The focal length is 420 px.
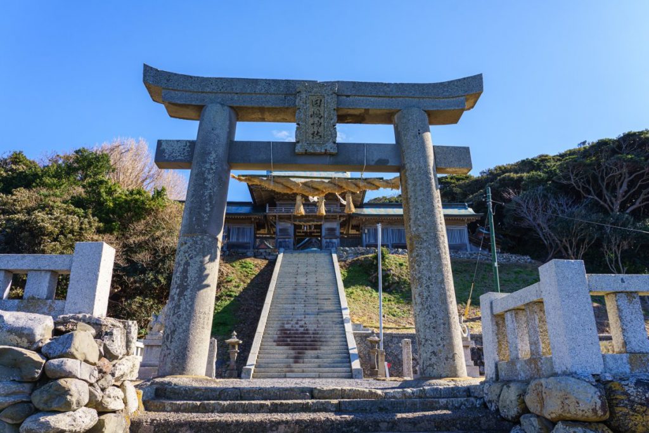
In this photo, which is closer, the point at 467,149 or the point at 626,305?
the point at 626,305

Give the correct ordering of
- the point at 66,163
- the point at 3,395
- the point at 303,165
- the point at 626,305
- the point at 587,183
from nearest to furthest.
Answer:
the point at 3,395 → the point at 626,305 → the point at 303,165 → the point at 66,163 → the point at 587,183

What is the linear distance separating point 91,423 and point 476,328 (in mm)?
17651

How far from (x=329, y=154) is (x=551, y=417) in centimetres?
547

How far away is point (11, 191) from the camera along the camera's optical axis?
67.5 ft

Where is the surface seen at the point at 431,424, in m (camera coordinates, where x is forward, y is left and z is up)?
(4.05, -1.03, -2.01)

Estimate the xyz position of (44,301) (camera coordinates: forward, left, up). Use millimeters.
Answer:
(4707, 3152, -954)

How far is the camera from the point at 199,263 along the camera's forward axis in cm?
644

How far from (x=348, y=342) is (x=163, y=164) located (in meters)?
8.74

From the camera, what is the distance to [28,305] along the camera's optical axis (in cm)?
466

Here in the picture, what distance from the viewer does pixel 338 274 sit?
2080 centimetres

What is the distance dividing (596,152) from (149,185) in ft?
106

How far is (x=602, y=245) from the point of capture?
88.4 feet

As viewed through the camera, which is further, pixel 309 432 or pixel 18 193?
pixel 18 193

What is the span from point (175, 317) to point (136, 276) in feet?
45.7

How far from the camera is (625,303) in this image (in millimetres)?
3668

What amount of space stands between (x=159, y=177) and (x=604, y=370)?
3246 cm

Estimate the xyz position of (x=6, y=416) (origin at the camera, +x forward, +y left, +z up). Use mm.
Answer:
(2934, 2231, -1398)

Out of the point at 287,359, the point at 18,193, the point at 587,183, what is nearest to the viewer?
the point at 287,359

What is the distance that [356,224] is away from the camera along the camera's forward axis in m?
32.5

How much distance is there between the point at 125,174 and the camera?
96.9ft

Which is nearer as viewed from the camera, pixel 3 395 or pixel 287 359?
pixel 3 395

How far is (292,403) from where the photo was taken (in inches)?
171
